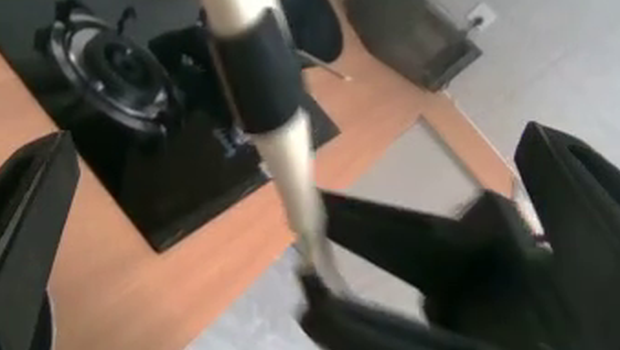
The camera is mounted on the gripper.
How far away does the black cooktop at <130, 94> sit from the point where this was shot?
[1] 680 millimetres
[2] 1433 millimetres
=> 1
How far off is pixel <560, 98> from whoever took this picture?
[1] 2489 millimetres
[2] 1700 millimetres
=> 2
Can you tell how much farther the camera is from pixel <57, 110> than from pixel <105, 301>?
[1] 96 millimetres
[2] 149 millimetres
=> 1
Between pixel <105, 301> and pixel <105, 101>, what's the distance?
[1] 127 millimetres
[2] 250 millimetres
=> 2
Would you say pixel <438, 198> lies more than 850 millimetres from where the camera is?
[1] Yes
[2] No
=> 1
